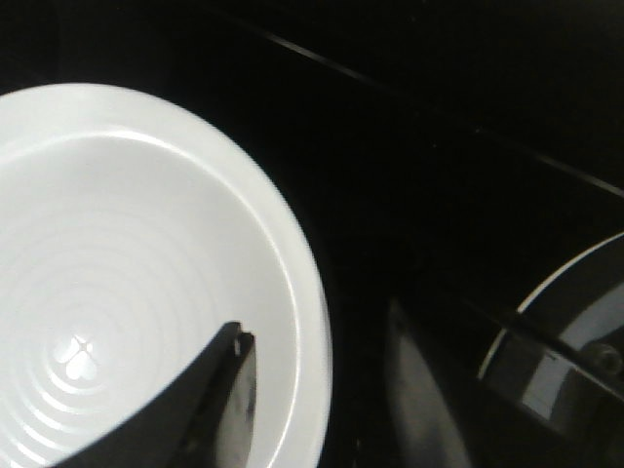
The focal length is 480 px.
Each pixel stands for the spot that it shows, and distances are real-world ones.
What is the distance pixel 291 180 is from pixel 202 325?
58 millimetres

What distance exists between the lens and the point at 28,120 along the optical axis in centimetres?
17.1

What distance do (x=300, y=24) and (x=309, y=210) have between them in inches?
2.66

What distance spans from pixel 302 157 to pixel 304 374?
2.91 inches

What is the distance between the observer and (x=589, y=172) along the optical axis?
15.9cm

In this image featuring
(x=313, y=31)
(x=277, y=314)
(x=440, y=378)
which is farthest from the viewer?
(x=313, y=31)

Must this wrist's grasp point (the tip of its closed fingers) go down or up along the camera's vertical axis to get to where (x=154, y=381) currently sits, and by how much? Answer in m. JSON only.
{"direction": "down", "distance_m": 0.021}

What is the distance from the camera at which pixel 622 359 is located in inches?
5.61

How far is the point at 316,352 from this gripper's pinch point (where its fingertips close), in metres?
0.03

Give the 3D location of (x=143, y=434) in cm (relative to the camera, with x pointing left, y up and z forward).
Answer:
(2.3, -3.0, 6.9)

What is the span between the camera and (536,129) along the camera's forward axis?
16.3 cm

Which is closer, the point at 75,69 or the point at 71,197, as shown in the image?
the point at 71,197

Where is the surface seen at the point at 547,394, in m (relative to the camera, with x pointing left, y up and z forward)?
(-0.072, -0.052, 0.146)

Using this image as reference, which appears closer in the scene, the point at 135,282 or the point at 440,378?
the point at 440,378

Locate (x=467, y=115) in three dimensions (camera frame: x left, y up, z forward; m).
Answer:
(-0.055, 0.037, 0.166)

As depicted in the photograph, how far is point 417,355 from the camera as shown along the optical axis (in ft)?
0.30

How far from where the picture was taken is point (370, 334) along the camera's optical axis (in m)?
0.16

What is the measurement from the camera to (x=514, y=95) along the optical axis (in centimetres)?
16.5

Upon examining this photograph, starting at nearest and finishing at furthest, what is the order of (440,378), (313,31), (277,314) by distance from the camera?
(440,378) < (277,314) < (313,31)

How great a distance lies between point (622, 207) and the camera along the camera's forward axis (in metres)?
0.15

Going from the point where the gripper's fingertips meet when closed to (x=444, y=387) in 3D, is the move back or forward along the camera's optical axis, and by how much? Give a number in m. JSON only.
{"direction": "back", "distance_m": 0.036}

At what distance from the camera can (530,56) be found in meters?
0.17

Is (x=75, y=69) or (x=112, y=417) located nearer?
(x=112, y=417)

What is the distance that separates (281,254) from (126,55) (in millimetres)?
100

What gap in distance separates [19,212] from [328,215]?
107 mm

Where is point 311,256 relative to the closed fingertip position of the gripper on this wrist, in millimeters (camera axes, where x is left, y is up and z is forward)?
(2, 21, 30)

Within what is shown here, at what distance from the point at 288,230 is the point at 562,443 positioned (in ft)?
0.32
